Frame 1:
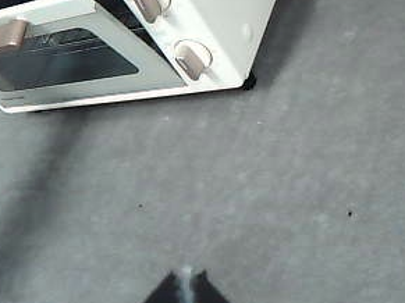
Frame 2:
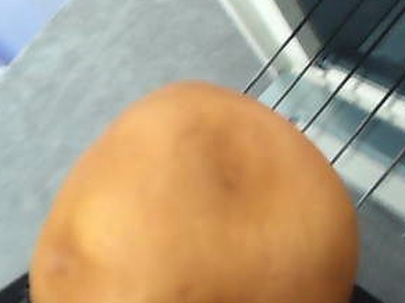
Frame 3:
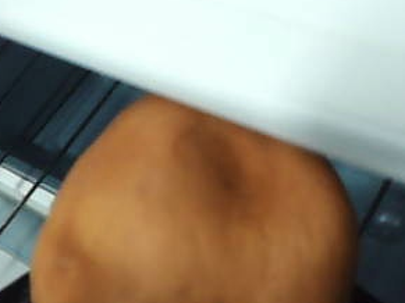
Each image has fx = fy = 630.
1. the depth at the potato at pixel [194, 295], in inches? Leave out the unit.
3.7
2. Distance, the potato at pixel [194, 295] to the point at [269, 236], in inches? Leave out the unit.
0.6
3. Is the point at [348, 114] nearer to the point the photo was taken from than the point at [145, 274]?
yes
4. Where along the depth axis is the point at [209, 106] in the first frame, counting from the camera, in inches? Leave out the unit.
25.8
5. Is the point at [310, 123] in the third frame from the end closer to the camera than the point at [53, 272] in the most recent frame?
no
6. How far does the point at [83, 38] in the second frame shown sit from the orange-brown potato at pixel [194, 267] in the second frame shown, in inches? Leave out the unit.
19.8
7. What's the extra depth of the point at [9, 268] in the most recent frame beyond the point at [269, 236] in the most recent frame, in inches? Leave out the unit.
7.3
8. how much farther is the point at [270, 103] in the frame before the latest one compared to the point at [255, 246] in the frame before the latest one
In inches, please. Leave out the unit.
11.1
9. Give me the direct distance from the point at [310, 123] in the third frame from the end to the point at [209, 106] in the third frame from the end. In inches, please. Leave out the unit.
5.0
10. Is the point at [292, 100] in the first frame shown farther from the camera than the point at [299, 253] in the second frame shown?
yes
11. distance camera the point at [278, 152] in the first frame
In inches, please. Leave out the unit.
22.3
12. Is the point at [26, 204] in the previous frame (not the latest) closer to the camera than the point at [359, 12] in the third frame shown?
no
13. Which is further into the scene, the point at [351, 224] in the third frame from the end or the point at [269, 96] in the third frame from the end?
point at [269, 96] in the third frame from the end
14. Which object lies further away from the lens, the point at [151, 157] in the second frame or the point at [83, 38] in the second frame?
point at [83, 38] in the second frame
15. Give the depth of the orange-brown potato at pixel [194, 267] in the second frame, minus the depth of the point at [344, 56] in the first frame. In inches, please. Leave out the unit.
-19.9
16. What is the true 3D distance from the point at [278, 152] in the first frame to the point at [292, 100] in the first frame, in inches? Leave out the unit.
2.4
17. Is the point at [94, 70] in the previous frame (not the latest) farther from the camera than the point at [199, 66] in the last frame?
yes
